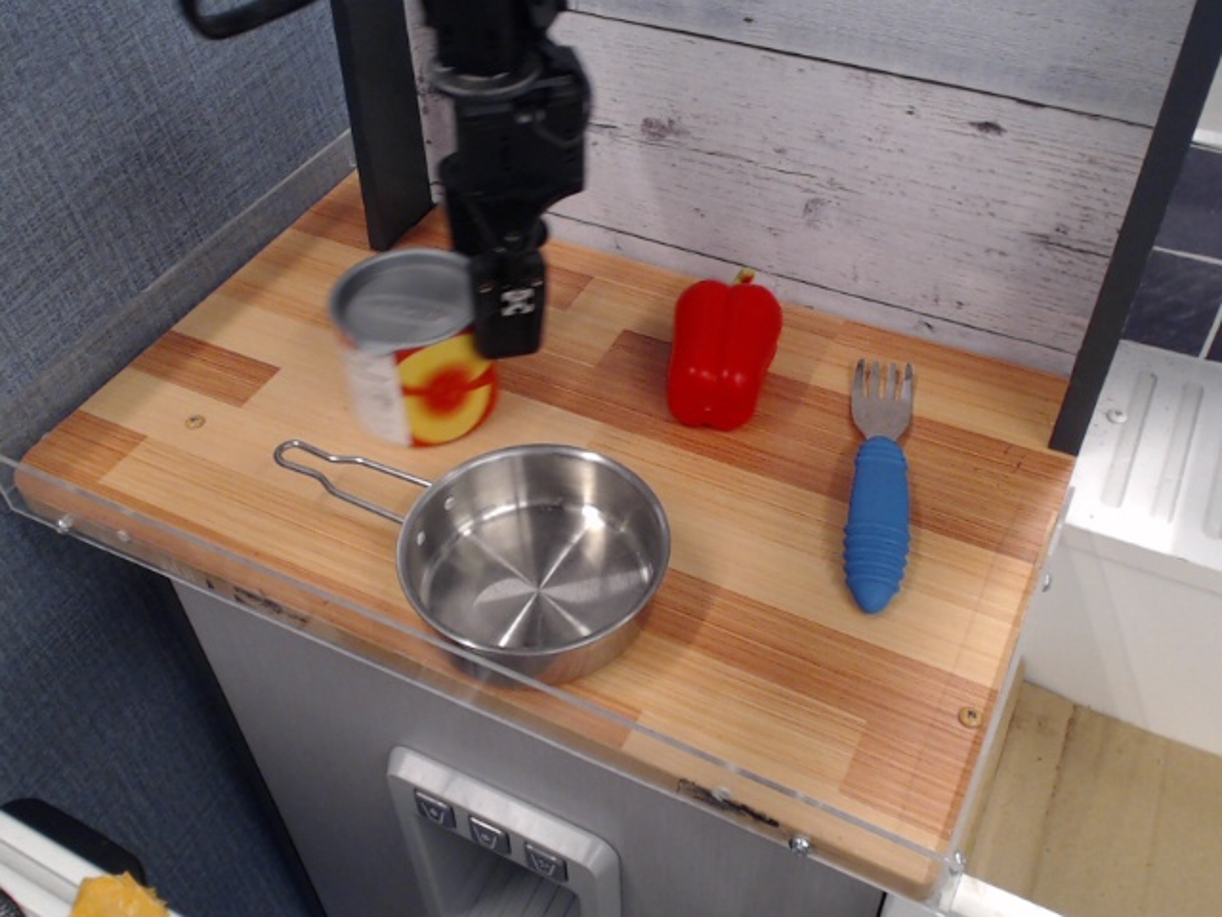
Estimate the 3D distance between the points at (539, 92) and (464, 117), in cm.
2.8
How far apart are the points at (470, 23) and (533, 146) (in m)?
0.050
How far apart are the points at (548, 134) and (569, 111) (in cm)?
1.1
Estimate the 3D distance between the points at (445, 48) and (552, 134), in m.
0.049
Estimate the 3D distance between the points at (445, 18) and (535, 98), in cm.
4.1
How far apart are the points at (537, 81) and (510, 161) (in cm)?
3.2
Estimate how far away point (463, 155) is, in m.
0.430
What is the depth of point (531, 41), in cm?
40.8
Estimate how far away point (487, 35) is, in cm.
39.6
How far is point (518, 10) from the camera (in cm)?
39.8
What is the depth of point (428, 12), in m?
0.407
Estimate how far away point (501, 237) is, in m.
0.415
